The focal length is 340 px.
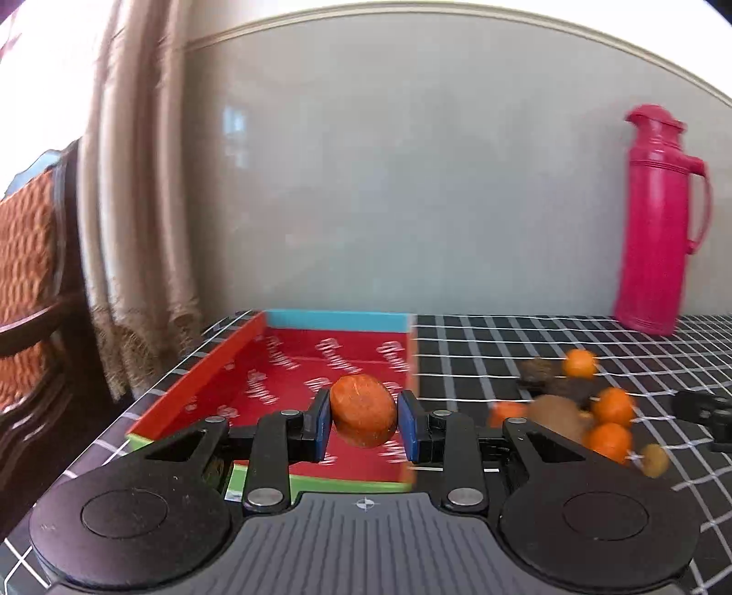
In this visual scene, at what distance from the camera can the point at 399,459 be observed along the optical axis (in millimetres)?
236

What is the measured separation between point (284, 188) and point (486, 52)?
16.98 inches

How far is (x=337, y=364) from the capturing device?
1.245ft

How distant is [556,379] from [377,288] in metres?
0.349

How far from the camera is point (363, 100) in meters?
0.483

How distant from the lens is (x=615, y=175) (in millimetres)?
459

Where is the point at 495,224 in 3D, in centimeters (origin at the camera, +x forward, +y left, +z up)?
(52.1, -21.4, 15.1)

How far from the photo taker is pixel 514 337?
448 mm

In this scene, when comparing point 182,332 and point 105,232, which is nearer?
point 105,232

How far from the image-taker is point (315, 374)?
360mm

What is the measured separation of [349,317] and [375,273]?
8.30 inches

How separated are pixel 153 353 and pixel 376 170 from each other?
0.494 metres

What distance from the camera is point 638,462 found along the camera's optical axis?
0.637 feet

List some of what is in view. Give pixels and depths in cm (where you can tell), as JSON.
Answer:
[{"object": "curtain", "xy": [137, 206], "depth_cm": 46.2}, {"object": "wooden chair", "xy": [37, 284]}, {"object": "orange fruit", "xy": [364, 411], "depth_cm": 12.6}, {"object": "open red box", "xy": [293, 366], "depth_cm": 37.6}]

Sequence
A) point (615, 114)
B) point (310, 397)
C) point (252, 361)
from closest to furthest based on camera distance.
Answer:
1. point (310, 397)
2. point (252, 361)
3. point (615, 114)

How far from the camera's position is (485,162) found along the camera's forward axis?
49.2 centimetres

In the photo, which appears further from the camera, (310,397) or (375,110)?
(375,110)

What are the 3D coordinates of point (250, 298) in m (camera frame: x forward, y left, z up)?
(0.615, 0.219, 0.031)
